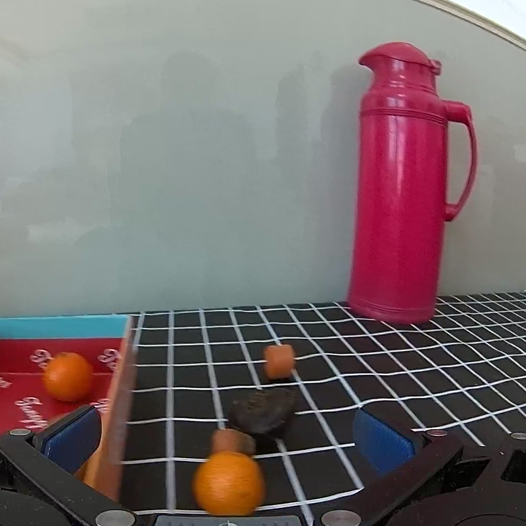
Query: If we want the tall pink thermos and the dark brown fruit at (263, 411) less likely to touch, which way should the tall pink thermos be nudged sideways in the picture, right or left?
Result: Right
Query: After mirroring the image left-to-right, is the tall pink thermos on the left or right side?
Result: Left
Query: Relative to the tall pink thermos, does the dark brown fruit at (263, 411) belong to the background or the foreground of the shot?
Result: The foreground
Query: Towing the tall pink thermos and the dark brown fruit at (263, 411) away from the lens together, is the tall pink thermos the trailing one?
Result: No
